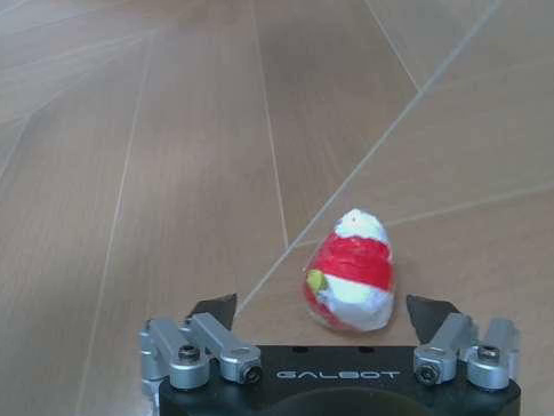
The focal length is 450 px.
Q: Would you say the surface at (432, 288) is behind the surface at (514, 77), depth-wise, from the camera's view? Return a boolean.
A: false
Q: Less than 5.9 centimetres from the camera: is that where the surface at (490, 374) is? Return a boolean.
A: false
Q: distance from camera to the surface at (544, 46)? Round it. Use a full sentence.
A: The surface at (544, 46) has a depth from the camera of 39 centimetres.
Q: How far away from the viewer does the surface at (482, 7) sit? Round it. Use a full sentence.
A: Seen from the camera, the surface at (482, 7) lies at a depth of 46 centimetres.
